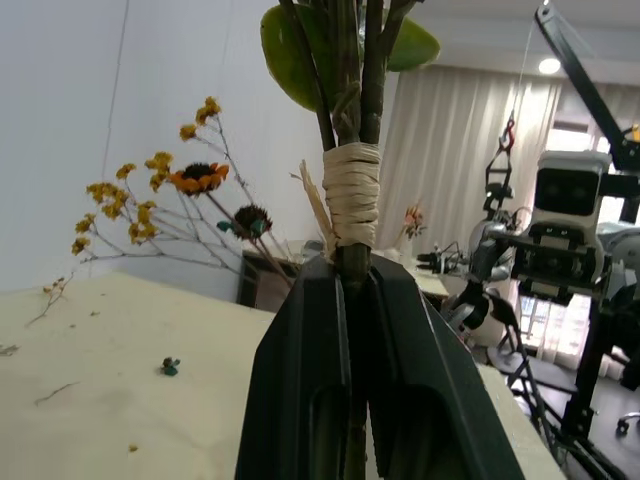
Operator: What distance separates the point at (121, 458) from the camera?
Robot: 33.5 cm
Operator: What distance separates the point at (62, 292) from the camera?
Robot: 70.3 cm
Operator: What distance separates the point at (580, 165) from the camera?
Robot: 26.1 cm
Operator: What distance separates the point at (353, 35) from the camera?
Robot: 8.8 cm
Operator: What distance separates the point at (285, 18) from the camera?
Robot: 10.1 cm
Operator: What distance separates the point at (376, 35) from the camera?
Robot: 8.6 cm
